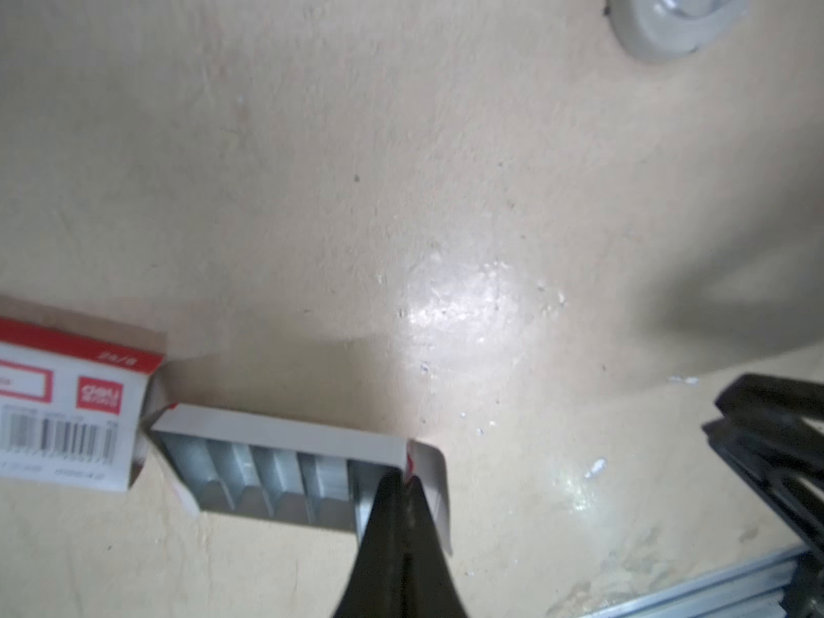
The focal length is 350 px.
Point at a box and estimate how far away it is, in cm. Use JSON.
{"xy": [32, 393], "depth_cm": 8.6}
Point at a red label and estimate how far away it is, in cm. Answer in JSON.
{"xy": [101, 393], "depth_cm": 8.9}
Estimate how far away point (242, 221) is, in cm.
9.0
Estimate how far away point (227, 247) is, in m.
0.092
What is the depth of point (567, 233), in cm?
10.8
